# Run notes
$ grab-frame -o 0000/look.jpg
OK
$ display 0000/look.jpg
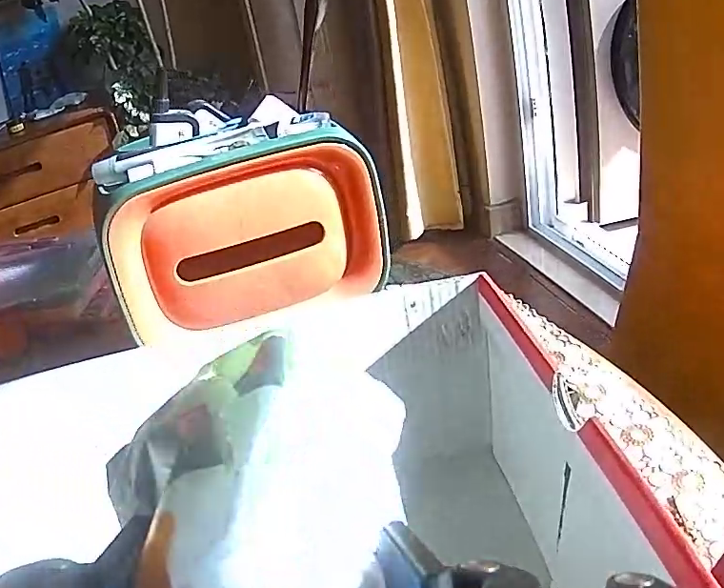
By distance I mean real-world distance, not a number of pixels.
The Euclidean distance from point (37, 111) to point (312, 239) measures 1596 millimetres.
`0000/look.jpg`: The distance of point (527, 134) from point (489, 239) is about 277 millimetres.
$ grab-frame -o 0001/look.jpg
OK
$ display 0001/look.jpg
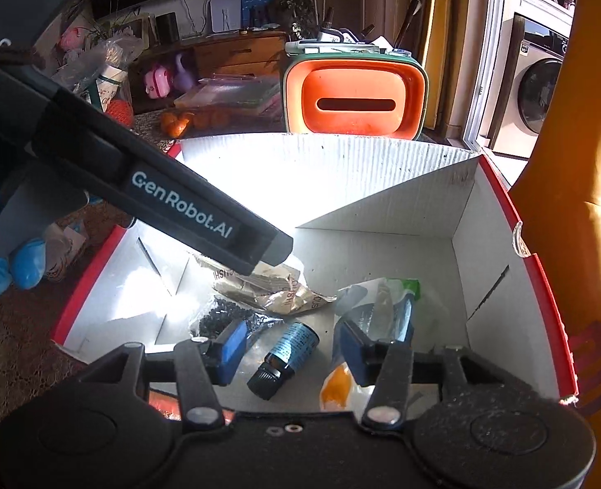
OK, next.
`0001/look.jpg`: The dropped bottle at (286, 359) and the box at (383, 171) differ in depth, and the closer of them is the dropped bottle.
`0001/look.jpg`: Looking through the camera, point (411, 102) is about 356 millimetres away.
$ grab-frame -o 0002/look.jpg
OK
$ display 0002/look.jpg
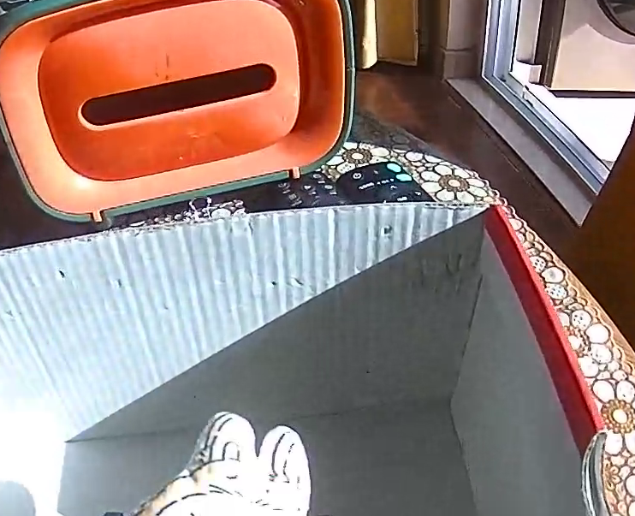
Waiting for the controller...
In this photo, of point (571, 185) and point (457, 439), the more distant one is point (571, 185).
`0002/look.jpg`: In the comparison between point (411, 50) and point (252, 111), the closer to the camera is point (252, 111).
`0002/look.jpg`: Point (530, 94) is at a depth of 1503 millimetres.
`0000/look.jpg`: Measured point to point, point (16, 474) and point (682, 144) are 533 millimetres apart.
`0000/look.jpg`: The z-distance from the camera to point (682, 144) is 532 millimetres.
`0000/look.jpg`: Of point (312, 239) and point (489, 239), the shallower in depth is point (312, 239).
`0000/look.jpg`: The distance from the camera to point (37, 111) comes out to 1754 millimetres.
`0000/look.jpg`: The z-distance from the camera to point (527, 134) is 1640 millimetres.
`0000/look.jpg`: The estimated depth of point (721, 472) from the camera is 341 millimetres.
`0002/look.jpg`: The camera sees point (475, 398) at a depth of 234 millimetres.
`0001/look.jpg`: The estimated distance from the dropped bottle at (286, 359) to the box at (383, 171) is 176 millimetres.
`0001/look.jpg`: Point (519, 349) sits 148 millimetres from the camera.
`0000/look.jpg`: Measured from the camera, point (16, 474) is 326 millimetres away.
